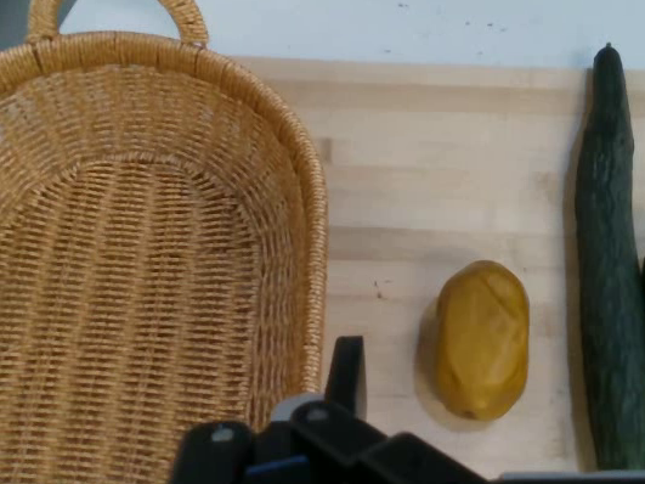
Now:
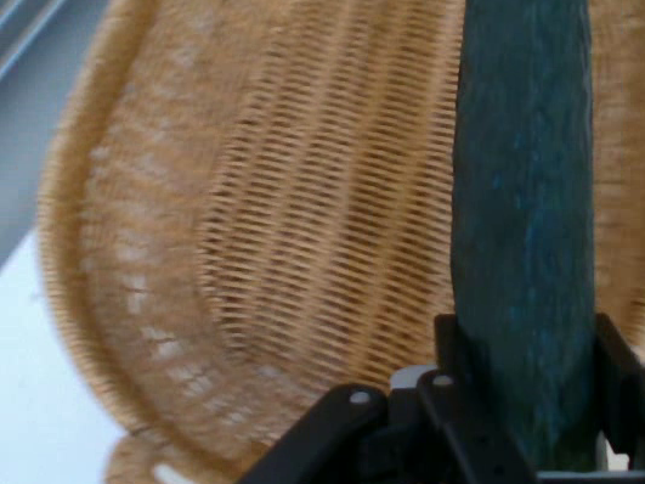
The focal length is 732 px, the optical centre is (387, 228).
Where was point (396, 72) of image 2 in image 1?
[101, 279]
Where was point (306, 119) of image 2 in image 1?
[21, 339]
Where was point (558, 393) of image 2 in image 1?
out of view
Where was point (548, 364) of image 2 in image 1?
out of view
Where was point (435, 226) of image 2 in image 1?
[148, 410]
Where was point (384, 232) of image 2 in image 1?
[102, 427]
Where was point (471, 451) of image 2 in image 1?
on the gripper
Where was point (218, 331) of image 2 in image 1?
out of view
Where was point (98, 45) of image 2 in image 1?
out of view
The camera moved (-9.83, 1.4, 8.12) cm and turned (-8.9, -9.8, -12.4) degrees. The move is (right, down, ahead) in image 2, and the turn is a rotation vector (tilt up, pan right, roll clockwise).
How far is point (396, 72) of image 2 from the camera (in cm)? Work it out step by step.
In image 1: (101, 279)
Lens distortion: small
With the camera's turn undone = (101, 279) rotated by (8.9, 9.8, 12.4) degrees = (243, 119)
Parallax in x = 243 − 396 = -153 px
Pixels from centre = 243 − 387 = -144 px
Depth = (focal length × move right − pixels from centre × move ahead) / parallax = (732 × (-9.83) − (-144) × 8.12) / (-153) = (-7195.56 − (-1169.28)) / (-153) = -6026.28 / (-153) = 39.4 cm
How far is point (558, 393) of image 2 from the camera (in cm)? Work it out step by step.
In image 1: out of view, so can't triangulate
Estimated depth ≈ 15.3 cm
